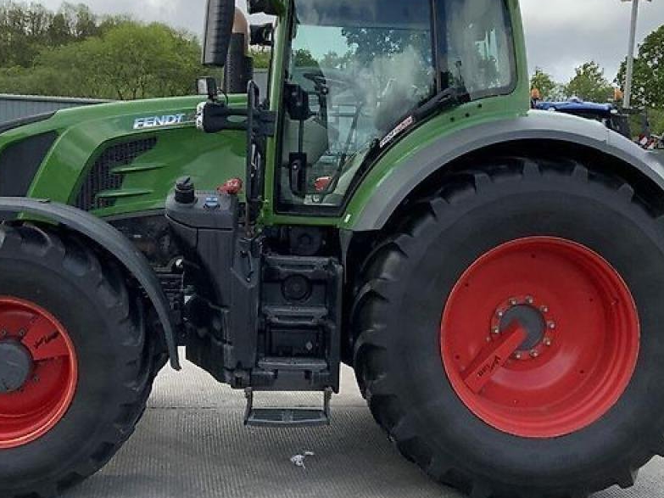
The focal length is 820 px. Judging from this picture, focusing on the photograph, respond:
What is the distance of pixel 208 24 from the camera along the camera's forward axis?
3.07m

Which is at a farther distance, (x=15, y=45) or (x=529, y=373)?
(x=15, y=45)

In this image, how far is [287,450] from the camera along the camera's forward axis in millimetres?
3984

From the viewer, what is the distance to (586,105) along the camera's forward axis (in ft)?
37.2

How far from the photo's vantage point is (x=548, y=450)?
3.34 m

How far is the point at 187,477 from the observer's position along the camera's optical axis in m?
3.64

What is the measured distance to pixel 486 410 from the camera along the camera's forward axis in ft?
11.2

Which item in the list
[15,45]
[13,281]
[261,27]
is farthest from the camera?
[15,45]

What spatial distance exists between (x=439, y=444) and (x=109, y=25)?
43.5 meters

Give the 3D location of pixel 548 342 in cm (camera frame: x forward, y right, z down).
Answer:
(356, 94, 40)

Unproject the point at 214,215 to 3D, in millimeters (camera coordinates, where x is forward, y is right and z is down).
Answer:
(3396, -486, -142)

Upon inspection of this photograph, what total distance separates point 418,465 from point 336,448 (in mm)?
719

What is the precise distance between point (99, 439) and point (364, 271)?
1.25 metres

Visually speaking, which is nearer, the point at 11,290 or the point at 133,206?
the point at 11,290

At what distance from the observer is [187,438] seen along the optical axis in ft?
13.5

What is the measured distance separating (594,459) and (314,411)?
3.77 feet

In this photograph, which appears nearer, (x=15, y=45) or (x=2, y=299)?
(x=2, y=299)

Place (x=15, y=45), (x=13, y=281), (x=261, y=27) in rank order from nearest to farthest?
(x=13, y=281) < (x=261, y=27) < (x=15, y=45)

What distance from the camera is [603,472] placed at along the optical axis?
334cm

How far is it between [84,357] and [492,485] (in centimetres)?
170

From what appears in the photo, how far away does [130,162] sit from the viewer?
153 inches

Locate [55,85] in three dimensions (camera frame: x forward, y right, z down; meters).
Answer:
(36.45, -12.41, -7.35)

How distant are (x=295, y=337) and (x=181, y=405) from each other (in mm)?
1463
